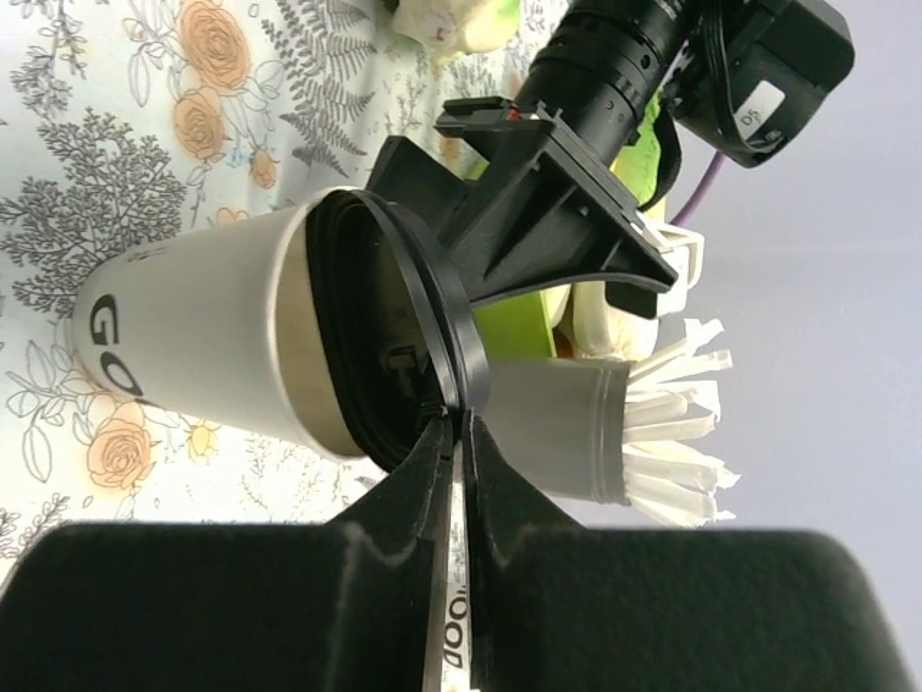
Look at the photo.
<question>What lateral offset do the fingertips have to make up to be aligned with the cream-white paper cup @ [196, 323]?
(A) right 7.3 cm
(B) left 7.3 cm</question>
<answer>(B) left 7.3 cm</answer>
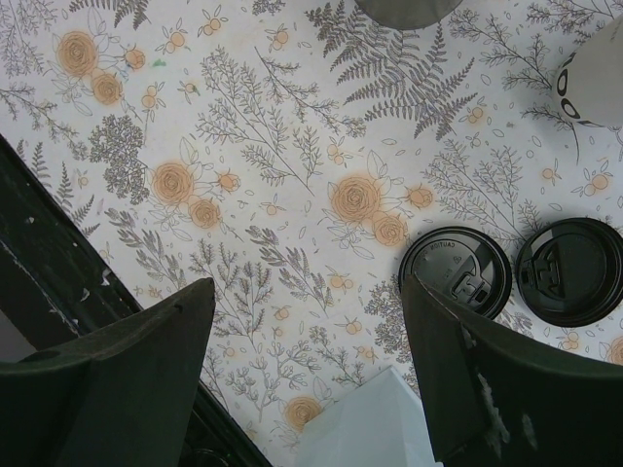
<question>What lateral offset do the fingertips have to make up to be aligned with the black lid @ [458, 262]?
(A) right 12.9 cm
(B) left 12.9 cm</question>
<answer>(A) right 12.9 cm</answer>
